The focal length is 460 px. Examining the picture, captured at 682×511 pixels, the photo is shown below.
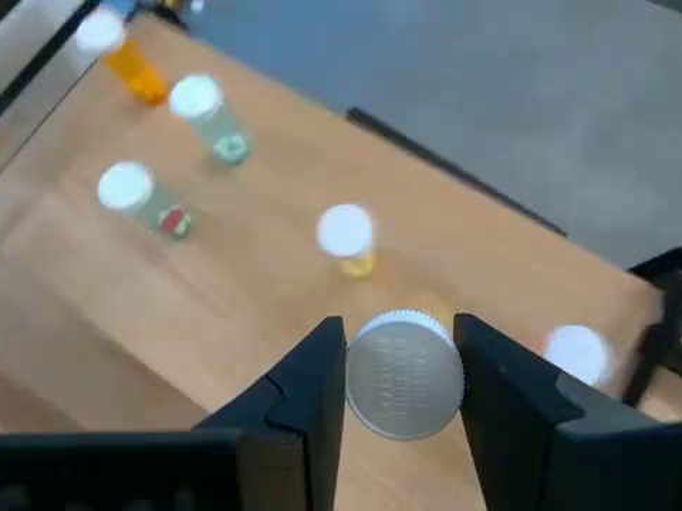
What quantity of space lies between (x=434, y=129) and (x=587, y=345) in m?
1.265

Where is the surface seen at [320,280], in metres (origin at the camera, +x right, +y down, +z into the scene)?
(-0.012, 0.015, 0.274)

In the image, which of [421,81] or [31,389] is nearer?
[31,389]

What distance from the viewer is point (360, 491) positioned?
0.244m

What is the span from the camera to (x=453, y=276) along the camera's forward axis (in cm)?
26.6

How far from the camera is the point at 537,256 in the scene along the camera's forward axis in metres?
0.264

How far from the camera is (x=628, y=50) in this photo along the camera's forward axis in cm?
135.7

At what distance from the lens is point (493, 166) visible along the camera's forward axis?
1.317 m

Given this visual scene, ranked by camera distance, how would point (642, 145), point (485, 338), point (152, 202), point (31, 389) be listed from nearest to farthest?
1. point (485, 338)
2. point (152, 202)
3. point (31, 389)
4. point (642, 145)

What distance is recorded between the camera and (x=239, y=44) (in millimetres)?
1549

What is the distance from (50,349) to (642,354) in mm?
480

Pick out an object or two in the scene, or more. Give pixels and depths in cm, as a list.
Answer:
- sixth bottle (402, 375): 9.7 cm

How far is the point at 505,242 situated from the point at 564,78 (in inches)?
52.87

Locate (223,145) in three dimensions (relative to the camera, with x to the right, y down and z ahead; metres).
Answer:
(-0.071, -0.067, 0.284)

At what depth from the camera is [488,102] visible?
1.373 meters

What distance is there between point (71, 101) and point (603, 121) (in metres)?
1.396

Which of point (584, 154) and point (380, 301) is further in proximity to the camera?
point (584, 154)

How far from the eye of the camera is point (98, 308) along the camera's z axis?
0.953 feet
